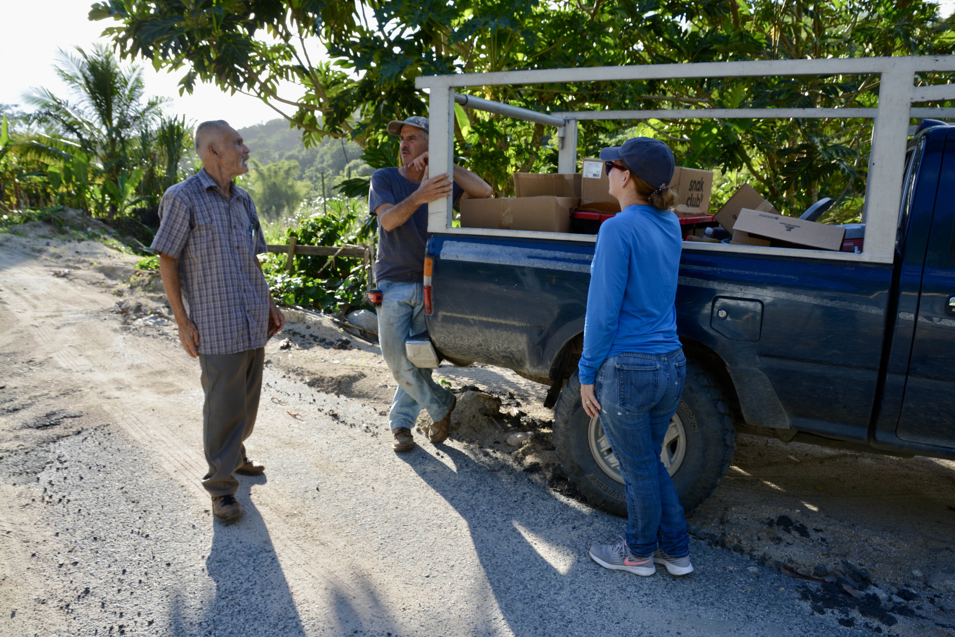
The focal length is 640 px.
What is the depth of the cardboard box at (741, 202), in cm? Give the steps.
Opposite edges: (763, 197), (729, 232)
Real size ≈ 29.0 cm
Apparent size = sqrt((763 - 729)^2 + (232 - 197)^2) = 49 px
Distance = focal length * real size / apparent size = 640 * 29.0 / 49 = 378.8 cm
